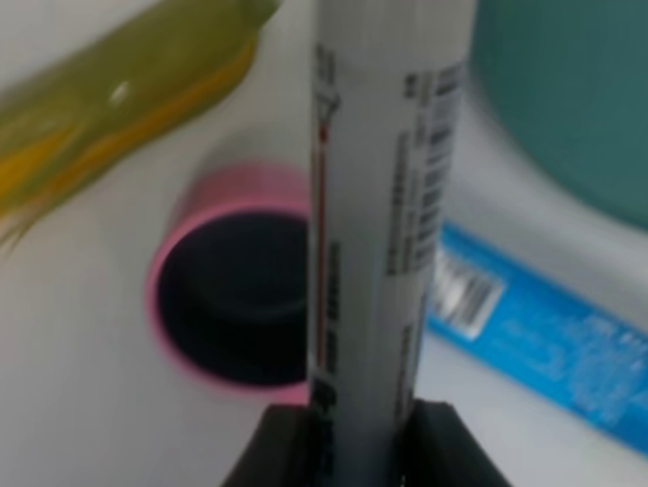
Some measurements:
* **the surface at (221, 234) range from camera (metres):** 0.350
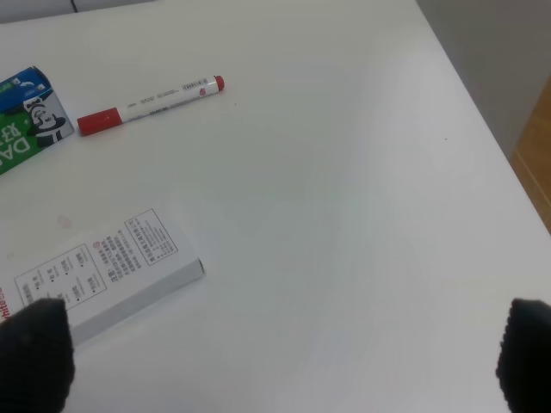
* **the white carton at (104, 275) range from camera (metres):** 0.391
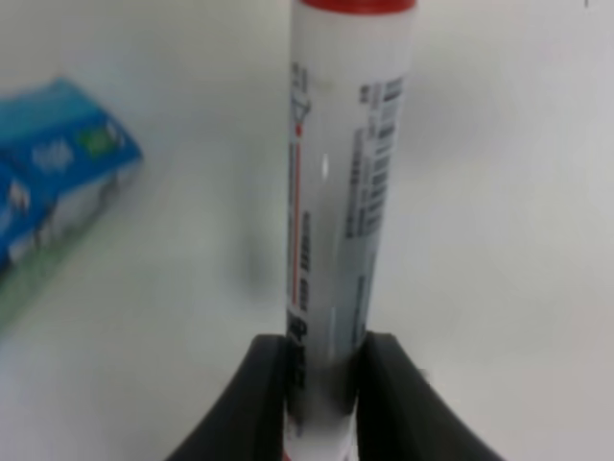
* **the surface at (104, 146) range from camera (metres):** 0.207
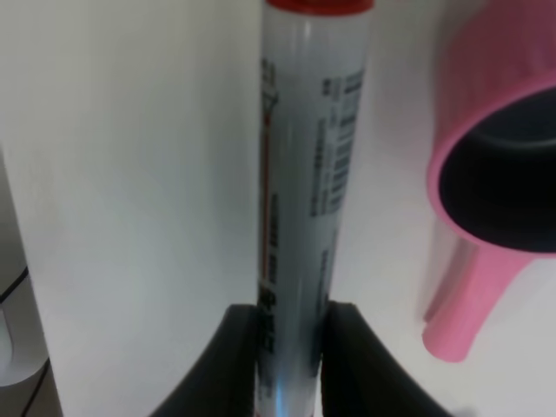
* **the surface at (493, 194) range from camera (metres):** 0.219
